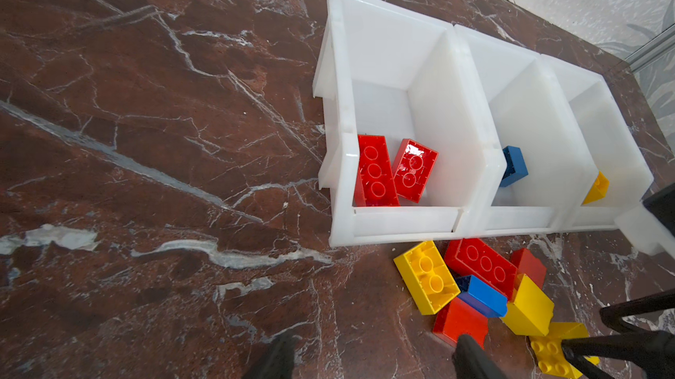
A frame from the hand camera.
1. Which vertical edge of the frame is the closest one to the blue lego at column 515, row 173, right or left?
right
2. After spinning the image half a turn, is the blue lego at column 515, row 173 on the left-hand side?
yes
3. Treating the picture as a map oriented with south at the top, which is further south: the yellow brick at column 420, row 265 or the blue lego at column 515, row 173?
the blue lego
